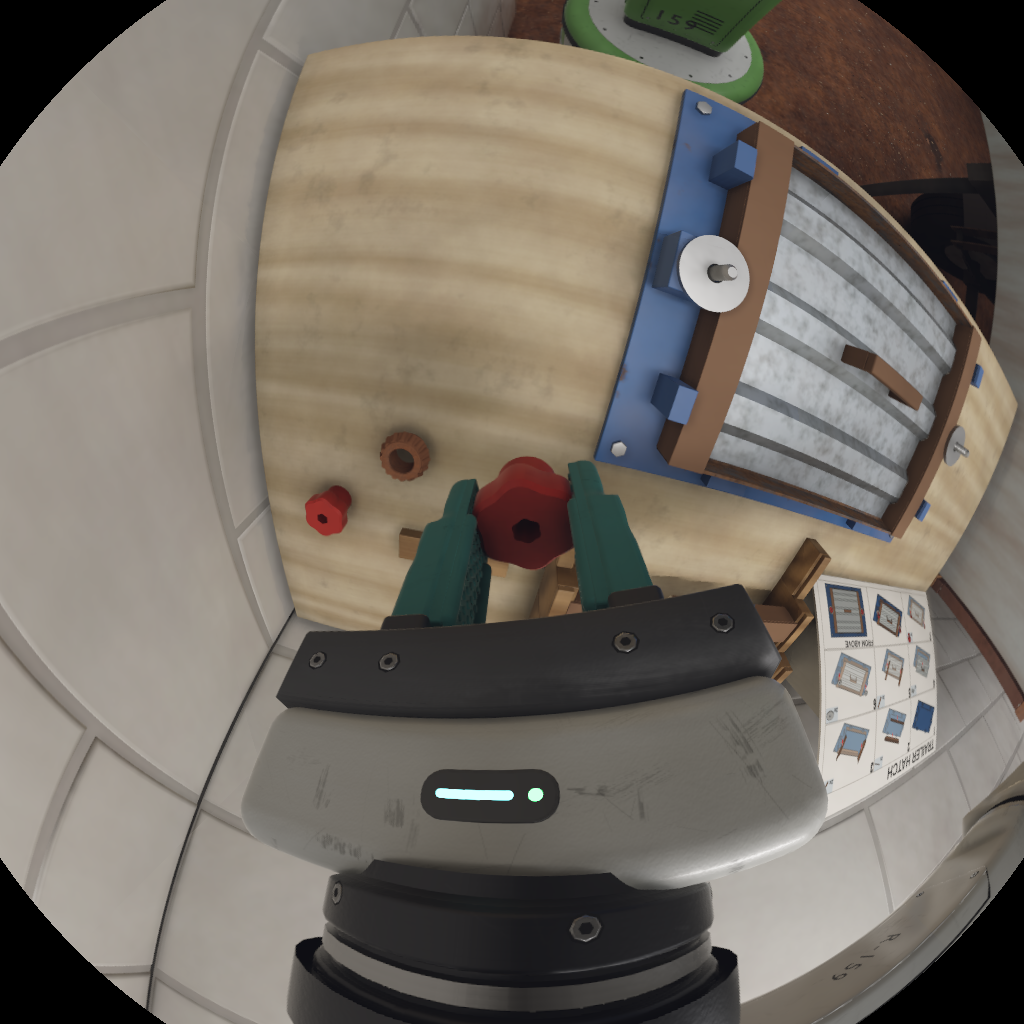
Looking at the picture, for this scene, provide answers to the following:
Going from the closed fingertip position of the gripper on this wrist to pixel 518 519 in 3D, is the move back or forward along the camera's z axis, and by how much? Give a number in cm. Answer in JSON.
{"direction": "back", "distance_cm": 2.4}

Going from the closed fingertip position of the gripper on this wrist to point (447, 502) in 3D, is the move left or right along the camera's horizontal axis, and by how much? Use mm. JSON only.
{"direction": "left", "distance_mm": 30}

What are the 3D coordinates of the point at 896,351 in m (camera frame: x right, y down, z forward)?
(0.365, -0.152, 0.192)

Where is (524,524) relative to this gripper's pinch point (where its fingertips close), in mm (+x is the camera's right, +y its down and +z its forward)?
(-2, 10, -9)

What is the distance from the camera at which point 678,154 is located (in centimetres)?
15.2

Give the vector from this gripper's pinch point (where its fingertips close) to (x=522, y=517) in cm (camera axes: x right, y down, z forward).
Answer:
(-0.3, 0.7, -2.5)

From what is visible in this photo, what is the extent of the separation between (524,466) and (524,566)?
3.8cm

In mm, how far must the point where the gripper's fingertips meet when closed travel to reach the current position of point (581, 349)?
150

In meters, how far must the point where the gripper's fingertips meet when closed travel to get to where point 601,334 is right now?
0.16

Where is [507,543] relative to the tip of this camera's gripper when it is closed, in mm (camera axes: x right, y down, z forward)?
(-8, 17, -18)

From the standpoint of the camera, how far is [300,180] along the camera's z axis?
0.557ft

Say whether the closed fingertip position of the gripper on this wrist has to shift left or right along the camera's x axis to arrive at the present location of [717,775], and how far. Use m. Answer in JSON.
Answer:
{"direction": "right", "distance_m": 0.020}

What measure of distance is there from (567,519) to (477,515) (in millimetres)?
31

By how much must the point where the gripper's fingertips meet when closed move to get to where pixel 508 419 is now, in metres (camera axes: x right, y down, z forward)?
(-0.009, -0.065, 0.123)

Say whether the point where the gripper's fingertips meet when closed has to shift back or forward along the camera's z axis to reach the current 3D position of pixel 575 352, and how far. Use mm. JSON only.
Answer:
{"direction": "forward", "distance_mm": 93}

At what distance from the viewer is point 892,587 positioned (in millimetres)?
358

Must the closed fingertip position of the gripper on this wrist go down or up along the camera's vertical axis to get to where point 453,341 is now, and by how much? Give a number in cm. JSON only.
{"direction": "up", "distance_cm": 11.7}

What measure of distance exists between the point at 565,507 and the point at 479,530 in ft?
0.10

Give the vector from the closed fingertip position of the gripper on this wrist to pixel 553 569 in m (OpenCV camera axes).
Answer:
(0.029, 0.054, 0.159)

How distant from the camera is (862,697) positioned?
0.900ft
